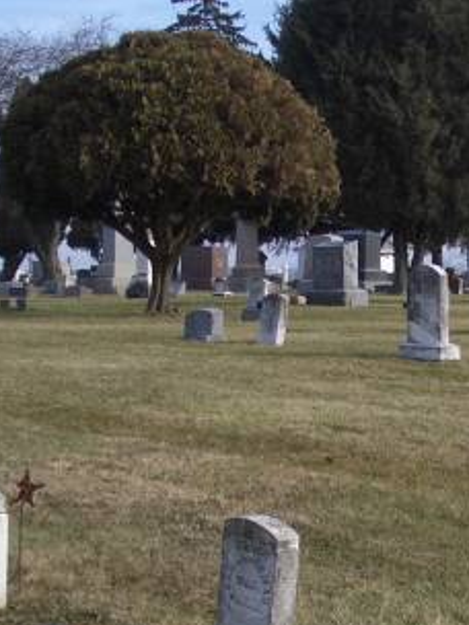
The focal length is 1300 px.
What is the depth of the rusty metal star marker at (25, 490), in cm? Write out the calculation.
Opposite edges: (30, 469), (14, 505)
Actual span parallel to the image plane ≈ 18.4 cm
Span in the image = √((30 − 14)² + (505 − 469)²) = 39 px
Depth = focal length × actual span ÷ span in the image = 1300 × 18.4 ÷ 39 = 613.3 cm
